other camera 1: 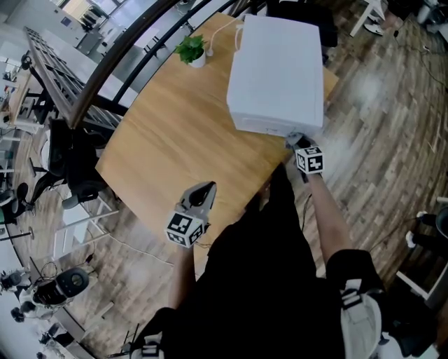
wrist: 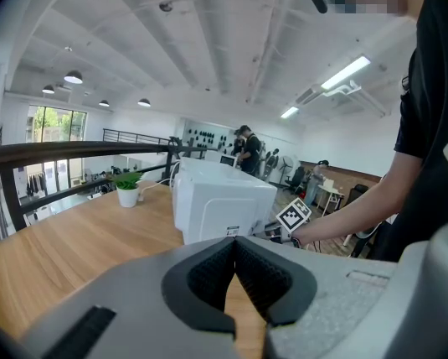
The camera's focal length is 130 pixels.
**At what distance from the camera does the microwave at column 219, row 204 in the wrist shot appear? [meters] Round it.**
0.4 m.

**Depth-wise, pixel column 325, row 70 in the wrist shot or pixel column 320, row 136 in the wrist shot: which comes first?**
Pixel column 325, row 70 in the wrist shot.

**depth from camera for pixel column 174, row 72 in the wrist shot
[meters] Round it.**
3.8 m.

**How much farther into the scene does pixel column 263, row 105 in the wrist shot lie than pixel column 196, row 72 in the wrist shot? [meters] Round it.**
1.0 m.

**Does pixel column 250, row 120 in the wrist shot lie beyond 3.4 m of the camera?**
Yes.

